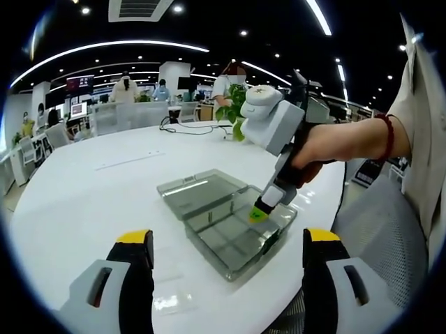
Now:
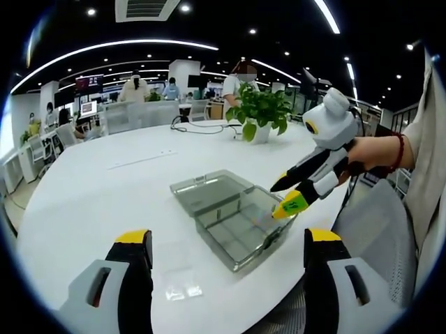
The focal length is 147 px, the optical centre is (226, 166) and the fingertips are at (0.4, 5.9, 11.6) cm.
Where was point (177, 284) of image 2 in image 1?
[167, 295]
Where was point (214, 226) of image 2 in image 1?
[205, 230]
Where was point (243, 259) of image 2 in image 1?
[239, 267]
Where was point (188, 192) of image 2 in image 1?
[177, 194]
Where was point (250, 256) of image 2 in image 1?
[247, 263]
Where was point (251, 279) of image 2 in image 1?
[249, 288]
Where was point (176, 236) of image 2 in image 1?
[165, 241]
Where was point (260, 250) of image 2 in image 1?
[258, 256]
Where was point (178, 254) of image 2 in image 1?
[167, 262]
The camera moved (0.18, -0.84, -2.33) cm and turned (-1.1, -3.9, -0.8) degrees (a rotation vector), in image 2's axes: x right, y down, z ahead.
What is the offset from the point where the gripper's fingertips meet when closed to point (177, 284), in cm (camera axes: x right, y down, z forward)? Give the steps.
Match in image 1: (167, 295)
Lens distortion: too large to triangulate
Depth by eye: about 15.2 cm
Right of the camera: about -7.1 cm
Down from the camera: about 17.0 cm
Offset = (right, down, depth) - fingertips = (-7.1, 17.0, 15.2) - (0.4, 5.9, 11.6) = (-7.5, 11.1, 3.6) cm
Between the fingers? no
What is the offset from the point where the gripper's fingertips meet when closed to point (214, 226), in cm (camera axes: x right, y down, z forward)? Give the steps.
Match in image 1: (205, 230)
Lens distortion: small
Corrected for the turn = (205, 230) rotated by (1.1, 3.9, 0.8) degrees = (214, 226)
Parallax in x = 214 - 214 = 0 px, too small to triangulate
Depth by eye: about 26.6 cm
Right of the camera: about -2.3 cm
Down from the camera: about 11.5 cm
Offset = (right, down, depth) - fingertips = (-2.3, 11.5, 26.6) - (0.4, 5.9, 11.6) = (-2.7, 5.6, 15.0) cm
Between the fingers? no
